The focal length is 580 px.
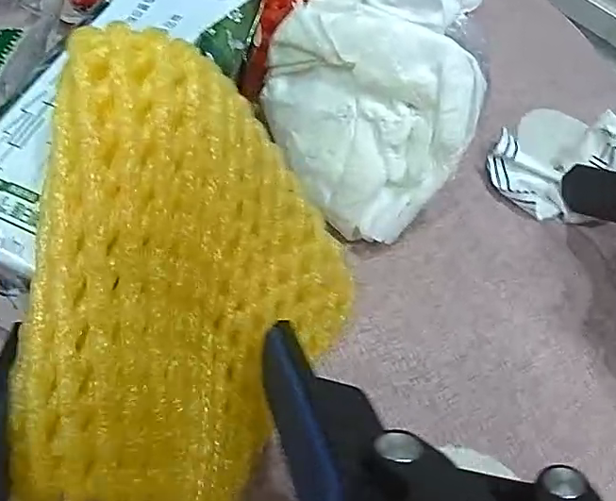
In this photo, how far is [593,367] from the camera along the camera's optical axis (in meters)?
0.18

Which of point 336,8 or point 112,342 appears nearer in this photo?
point 112,342

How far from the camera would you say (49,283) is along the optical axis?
0.279ft

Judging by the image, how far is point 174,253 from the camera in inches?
3.83

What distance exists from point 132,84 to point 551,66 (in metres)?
0.27

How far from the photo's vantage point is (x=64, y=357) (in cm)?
8.5

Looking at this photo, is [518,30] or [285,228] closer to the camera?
[285,228]

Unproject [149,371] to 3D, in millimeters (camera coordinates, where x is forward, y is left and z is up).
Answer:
(95, 26, -21)

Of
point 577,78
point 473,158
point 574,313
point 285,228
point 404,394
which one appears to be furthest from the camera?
point 577,78

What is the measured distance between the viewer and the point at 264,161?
115mm

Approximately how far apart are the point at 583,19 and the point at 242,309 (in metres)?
0.59

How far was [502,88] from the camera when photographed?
261 mm

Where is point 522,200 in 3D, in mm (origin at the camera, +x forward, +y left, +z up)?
(214, -84, 17)

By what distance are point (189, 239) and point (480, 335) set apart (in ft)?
0.36

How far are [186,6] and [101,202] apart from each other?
9.0cm

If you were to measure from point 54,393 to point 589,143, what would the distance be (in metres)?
0.24

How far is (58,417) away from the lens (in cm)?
8.4

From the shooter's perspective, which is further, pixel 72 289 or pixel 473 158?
pixel 473 158

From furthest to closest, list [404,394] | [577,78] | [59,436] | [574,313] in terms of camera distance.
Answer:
[577,78] → [574,313] → [404,394] → [59,436]

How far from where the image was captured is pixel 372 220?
0.572 ft

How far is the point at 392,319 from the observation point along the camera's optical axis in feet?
0.56

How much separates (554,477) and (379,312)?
0.09m

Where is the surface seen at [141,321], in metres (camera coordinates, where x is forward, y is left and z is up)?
(0.093, 0.027, -0.012)
